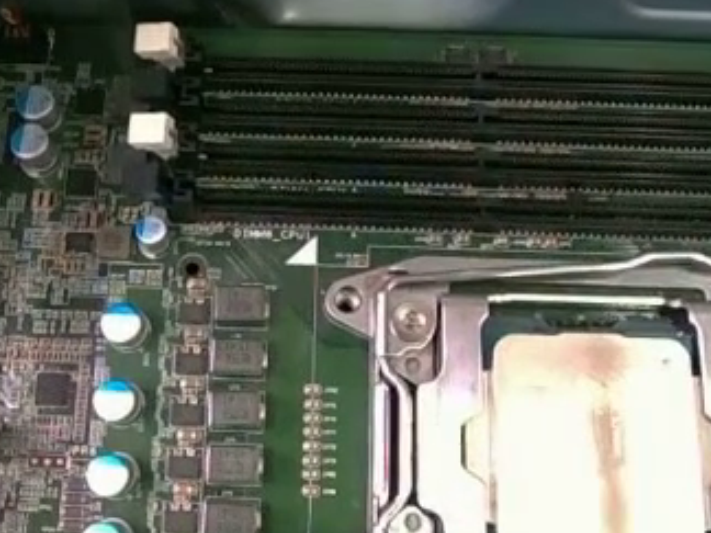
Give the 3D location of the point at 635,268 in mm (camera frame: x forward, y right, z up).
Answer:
(183, 57, 0)

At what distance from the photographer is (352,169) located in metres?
0.184

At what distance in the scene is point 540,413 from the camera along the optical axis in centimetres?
16.9

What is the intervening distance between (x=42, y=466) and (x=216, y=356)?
0.040 meters

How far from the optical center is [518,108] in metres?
0.189

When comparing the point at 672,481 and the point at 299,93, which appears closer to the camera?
the point at 672,481

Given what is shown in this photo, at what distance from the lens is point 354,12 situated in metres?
0.195

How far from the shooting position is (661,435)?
0.169m

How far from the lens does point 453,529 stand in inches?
6.44

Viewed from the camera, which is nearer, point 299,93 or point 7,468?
point 7,468

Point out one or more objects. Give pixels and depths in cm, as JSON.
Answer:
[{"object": "cpu cover", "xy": [437, 433], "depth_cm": 16.8}]

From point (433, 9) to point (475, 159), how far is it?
3.6 cm

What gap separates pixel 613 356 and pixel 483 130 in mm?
53

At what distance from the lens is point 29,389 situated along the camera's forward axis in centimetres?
17.0

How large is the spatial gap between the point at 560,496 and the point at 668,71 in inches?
3.74

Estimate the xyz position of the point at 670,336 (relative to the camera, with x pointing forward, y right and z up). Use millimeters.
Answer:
(177, 62, -14)

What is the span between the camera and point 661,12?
19.3 centimetres
